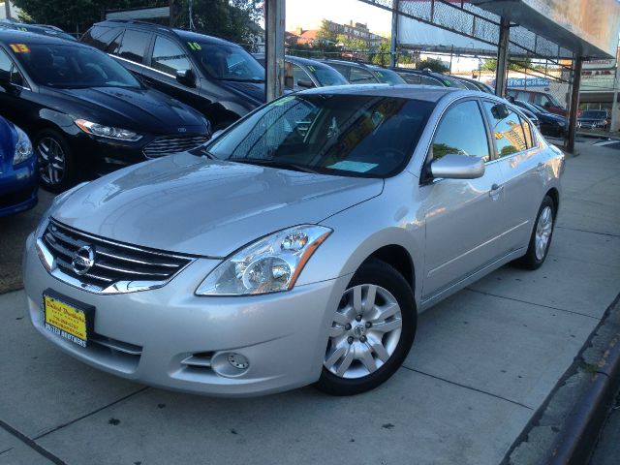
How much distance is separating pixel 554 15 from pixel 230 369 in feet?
33.9

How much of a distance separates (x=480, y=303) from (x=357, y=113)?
1729mm

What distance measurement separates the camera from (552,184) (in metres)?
5.64

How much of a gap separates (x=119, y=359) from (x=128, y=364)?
6cm

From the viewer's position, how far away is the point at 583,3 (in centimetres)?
1344

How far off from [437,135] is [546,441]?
1877 mm

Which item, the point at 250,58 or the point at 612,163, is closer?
the point at 250,58

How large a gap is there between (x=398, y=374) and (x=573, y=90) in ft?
50.9

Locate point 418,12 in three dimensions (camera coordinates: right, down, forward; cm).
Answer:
(183, -370, 1088)

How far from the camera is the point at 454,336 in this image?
13.7ft

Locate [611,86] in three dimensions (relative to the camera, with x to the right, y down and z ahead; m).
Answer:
(20.13, -9.73, 43.22)

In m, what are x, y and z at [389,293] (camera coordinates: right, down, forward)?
(0.41, 0.31, 3.31)

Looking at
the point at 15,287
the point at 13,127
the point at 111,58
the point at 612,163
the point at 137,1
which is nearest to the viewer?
the point at 15,287

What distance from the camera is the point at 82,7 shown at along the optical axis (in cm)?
3094

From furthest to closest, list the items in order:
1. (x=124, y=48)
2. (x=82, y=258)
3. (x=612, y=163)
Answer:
(x=612, y=163), (x=124, y=48), (x=82, y=258)

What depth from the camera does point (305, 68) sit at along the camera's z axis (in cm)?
1152

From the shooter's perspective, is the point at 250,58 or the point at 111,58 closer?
the point at 111,58

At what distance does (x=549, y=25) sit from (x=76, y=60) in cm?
832

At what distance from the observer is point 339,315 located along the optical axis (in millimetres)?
3039

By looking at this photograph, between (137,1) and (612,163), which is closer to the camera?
(612,163)

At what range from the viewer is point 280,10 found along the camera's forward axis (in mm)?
6012

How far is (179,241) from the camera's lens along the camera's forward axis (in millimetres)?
2816

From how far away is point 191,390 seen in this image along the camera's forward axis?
279 centimetres
